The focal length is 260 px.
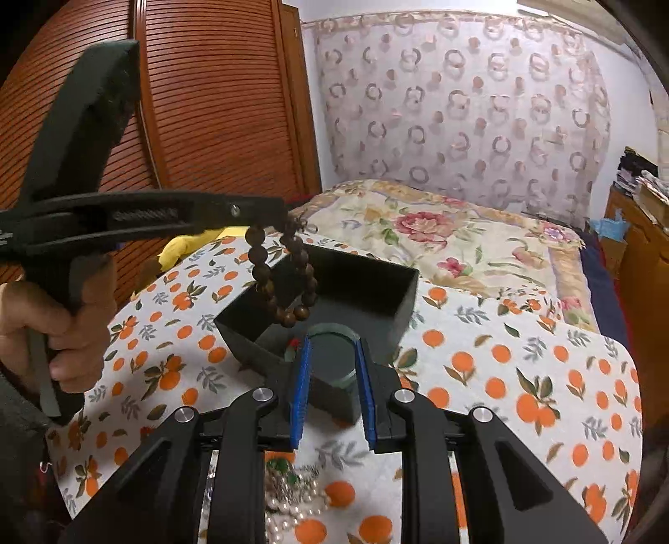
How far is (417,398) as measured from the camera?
0.074 m

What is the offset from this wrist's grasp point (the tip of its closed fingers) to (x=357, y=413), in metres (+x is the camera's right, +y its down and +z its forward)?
(0.016, 0.054, 0.032)

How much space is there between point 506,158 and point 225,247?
74.44 inches

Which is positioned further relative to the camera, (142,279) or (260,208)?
(142,279)

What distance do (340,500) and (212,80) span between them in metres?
1.137

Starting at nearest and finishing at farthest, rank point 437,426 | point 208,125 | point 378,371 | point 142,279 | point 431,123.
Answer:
point 437,426 < point 378,371 < point 142,279 < point 208,125 < point 431,123

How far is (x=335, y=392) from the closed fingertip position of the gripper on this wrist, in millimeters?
33

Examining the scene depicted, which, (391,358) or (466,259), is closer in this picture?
(391,358)

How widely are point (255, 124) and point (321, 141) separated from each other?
1268 millimetres

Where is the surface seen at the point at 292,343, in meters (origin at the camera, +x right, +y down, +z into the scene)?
(-0.037, 0.056, 0.230)

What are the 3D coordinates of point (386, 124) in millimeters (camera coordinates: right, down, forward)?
(412, -1223, 1705)

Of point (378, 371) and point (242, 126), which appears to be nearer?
point (378, 371)

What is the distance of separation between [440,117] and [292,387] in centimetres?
200.4

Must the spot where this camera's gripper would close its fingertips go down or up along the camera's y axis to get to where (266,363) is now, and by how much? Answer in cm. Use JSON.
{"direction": "down", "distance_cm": 2.4}

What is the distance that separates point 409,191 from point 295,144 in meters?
0.640

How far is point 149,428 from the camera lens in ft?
0.541

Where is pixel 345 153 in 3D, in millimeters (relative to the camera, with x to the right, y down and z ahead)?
(108, -1111, 2033)

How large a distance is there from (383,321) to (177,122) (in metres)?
0.894

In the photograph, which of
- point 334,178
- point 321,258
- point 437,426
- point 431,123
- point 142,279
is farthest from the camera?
point 334,178

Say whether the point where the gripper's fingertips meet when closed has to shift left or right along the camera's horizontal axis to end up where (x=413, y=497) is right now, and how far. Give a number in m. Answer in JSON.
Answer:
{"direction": "right", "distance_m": 0.017}

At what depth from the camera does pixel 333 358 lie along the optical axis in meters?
0.201

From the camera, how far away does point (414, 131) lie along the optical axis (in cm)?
162.7

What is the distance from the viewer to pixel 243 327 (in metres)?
0.222

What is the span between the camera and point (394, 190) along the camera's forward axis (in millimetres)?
1265

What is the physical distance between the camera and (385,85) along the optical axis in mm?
1497

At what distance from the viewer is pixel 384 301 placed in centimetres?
24.6

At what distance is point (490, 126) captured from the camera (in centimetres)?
130.3
